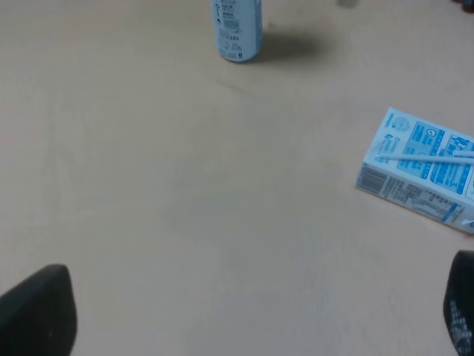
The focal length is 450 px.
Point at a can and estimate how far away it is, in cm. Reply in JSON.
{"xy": [238, 18], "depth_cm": 42.5}
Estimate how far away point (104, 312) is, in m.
0.352
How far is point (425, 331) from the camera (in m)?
0.334
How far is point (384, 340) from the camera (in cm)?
33.3
